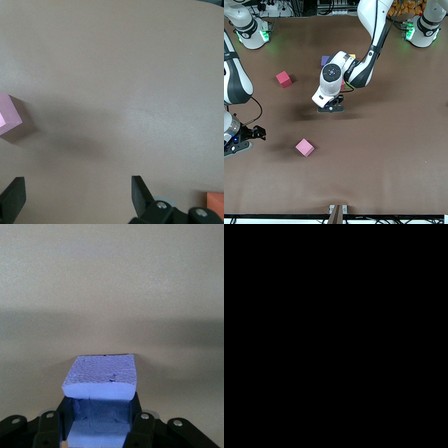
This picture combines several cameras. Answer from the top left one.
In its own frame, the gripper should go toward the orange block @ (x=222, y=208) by 0.208 meters right and 0.094 meters down.
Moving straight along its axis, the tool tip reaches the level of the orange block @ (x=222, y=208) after 0.092 meters.
